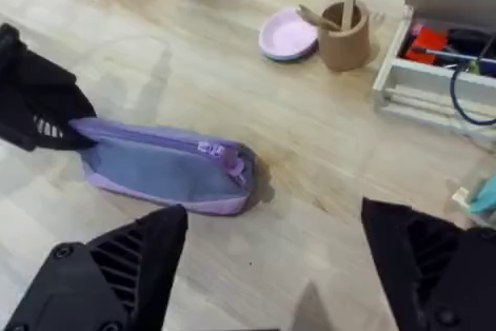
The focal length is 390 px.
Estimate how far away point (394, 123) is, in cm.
42.3
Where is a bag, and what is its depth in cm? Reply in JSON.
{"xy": [164, 164], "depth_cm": 37.4}
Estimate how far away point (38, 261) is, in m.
0.454
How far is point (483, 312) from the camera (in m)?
0.109
